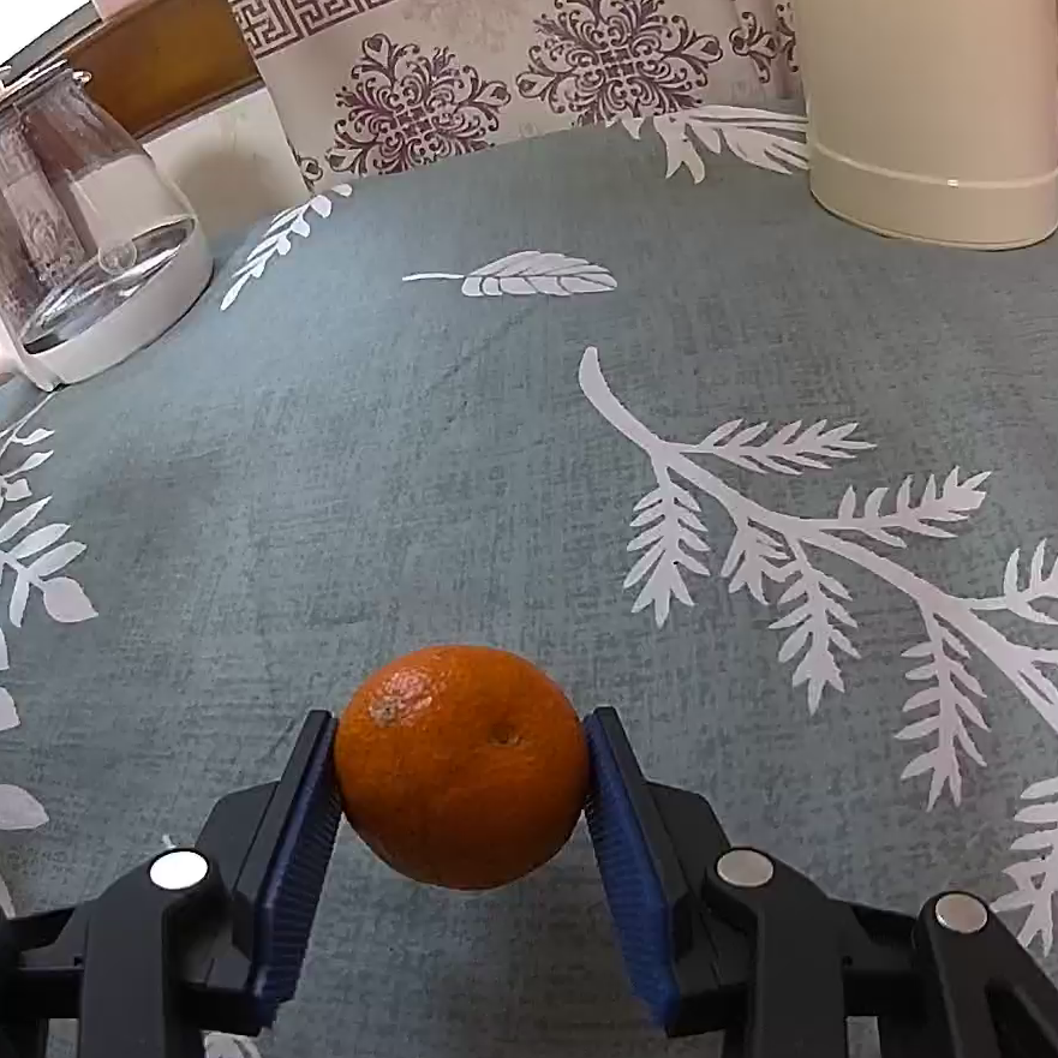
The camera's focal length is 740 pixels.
If the image were rotated 180 degrees in its own plane, which side of the cream thermos jug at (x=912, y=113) would the tangerine at (x=458, y=747) be on, left or right? right
If this image were mirrored left-to-right, would the tangerine at (x=458, y=747) then be to the right or left of the cream thermos jug? right
If the camera fired its flash, would the cream thermos jug catch less of that light than the tangerine at (x=458, y=747)? yes
If the tangerine at (x=458, y=747) gets picked up only if it is not closer to the camera than the cream thermos jug, does the tangerine at (x=458, y=747) get picked up? no
